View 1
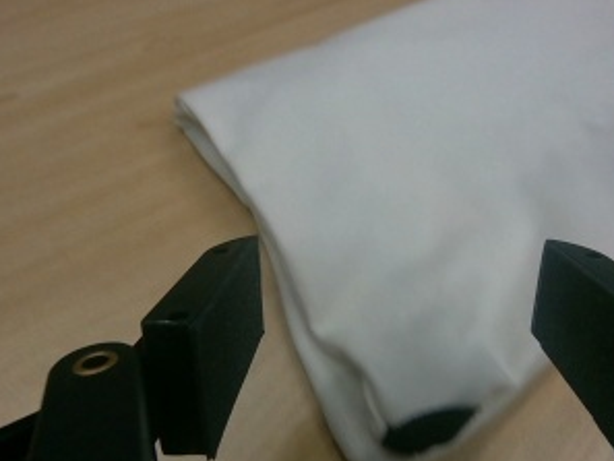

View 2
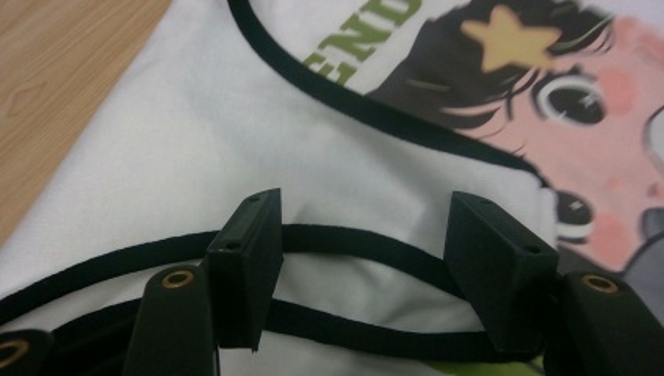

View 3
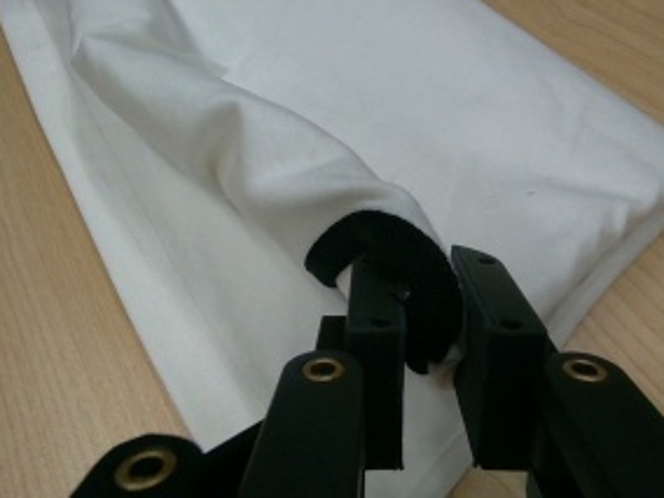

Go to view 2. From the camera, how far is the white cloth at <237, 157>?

12.6 cm or so.

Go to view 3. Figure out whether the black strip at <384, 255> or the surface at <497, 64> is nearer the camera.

The nearer one is the black strip at <384, 255>.

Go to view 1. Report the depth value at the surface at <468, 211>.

Estimated at 17.0 cm.

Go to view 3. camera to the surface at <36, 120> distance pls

It's roughly 22.1 cm from the lens.

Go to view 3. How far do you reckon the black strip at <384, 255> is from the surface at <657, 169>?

It comes to 13.1 cm.

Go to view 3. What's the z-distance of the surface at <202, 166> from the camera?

It's 17.0 cm away.

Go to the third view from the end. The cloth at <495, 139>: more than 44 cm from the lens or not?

no

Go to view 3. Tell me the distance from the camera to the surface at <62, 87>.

About 23.3 cm from the camera.

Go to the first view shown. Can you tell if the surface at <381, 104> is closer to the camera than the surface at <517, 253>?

no

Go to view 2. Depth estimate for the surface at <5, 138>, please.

Around 14.9 cm.

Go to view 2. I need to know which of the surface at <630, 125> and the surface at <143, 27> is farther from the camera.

The surface at <143, 27> is deeper.

